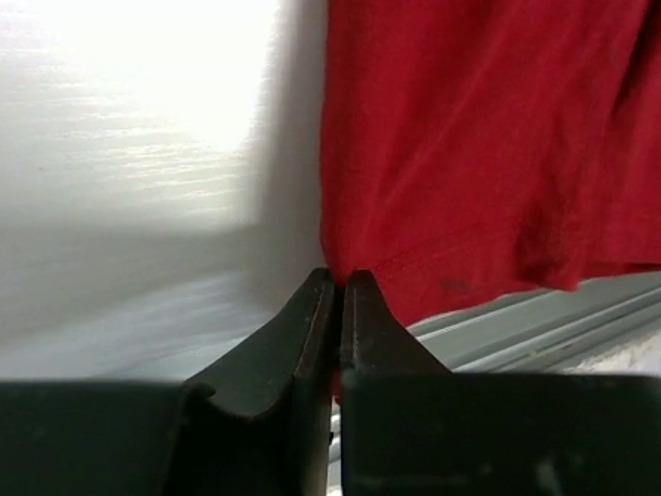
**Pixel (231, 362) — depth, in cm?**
8.9 cm

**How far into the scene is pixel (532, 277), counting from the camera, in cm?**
21.0 cm

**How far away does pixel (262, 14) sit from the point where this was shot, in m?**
0.120 m

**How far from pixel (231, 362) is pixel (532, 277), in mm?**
150 mm

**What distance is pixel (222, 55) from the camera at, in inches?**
4.7 in

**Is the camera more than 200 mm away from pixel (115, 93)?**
no

